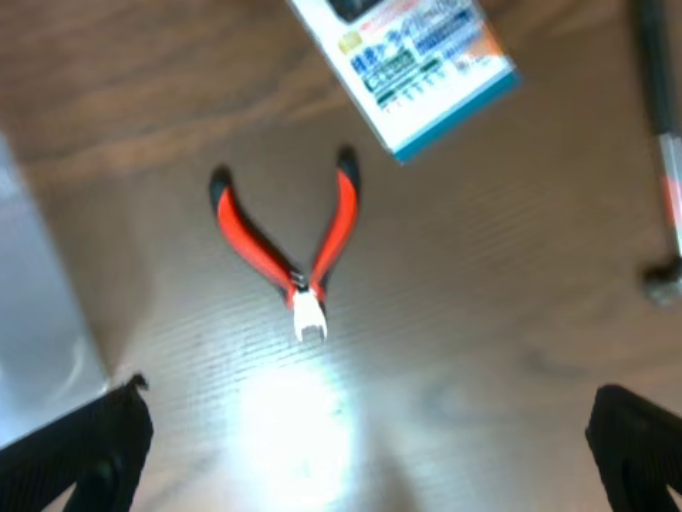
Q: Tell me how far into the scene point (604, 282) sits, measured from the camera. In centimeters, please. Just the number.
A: 28.5
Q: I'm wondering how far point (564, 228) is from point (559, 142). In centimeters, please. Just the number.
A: 5.2
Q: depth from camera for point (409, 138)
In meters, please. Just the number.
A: 0.238
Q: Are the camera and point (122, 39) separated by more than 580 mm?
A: no
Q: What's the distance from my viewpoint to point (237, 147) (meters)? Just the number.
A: 0.258
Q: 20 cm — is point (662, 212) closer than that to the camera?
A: no
